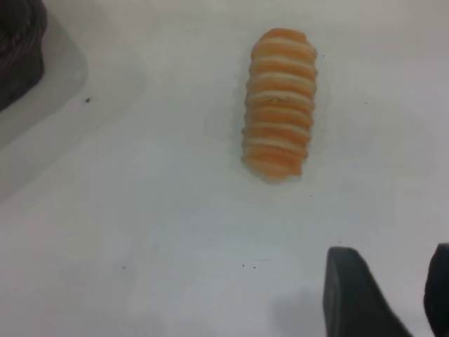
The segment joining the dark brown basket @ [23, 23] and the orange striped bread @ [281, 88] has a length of 22.2 centimetres.
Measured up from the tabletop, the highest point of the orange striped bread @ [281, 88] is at 4.3 centimetres.
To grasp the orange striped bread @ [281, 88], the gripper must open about 6.0 centimetres.
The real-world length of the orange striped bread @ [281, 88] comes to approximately 14.5 centimetres.
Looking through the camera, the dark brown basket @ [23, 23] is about 35.3 centimetres away.
